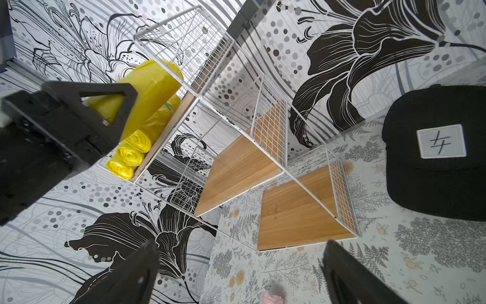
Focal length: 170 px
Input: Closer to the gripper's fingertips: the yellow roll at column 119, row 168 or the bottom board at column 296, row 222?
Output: The yellow roll
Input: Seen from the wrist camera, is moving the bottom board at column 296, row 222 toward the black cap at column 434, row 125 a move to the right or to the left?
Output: Right
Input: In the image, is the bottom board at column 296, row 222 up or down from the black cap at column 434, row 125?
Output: Down
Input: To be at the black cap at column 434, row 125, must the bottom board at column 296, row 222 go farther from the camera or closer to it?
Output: Closer
